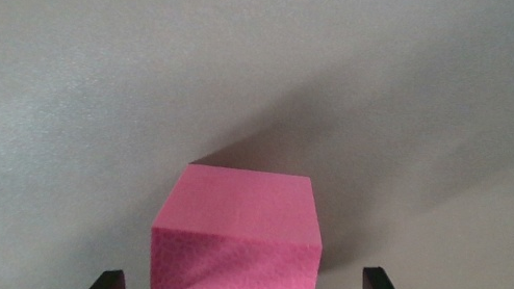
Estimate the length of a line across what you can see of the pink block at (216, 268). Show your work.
True size ≈ 5.7 cm
Edges: (152, 262), (315, 279)
Size in the image = √((315 − 152)² + (279 − 262)²) = 164 px
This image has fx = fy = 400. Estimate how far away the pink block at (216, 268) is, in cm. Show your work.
Distance from the camera = focal length × true size ÷ size in the image = 400 × 5.7 ÷ 164 = 13.9 cm
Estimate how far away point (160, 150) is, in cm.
19.1
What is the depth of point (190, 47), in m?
0.177
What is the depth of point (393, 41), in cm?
17.6
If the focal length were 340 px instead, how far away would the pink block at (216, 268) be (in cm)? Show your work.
Distance from the camera = focal length × true size ÷ size in the image = 340 × 5.7 ÷ 164 = 11.8 cm
